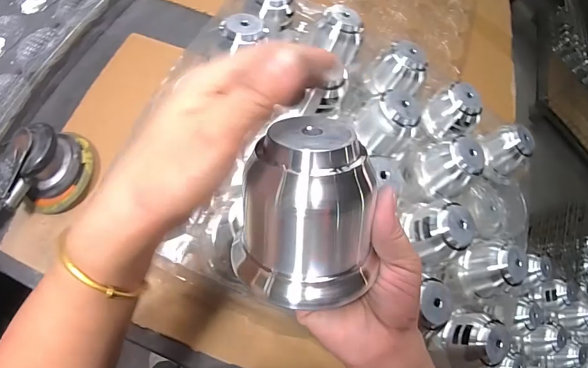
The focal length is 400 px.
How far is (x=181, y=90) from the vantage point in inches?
6.94

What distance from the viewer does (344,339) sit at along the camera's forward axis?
21.8 centimetres

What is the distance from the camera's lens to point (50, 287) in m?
0.190

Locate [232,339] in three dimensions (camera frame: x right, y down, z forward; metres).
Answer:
(-0.076, 0.194, 0.466)

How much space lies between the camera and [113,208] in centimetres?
17.1

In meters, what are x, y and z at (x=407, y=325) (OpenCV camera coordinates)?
(0.070, 0.083, 0.222)

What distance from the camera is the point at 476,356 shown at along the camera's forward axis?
0.411 m

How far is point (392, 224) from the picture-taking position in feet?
0.695

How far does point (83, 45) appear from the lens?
55.5 centimetres

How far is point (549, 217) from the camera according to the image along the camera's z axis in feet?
5.177

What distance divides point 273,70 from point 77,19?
58.4cm

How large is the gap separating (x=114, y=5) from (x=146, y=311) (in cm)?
52.8

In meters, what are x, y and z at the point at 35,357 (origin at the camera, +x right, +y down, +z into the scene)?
(-0.157, 0.100, 0.185)

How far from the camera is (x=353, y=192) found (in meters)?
0.208
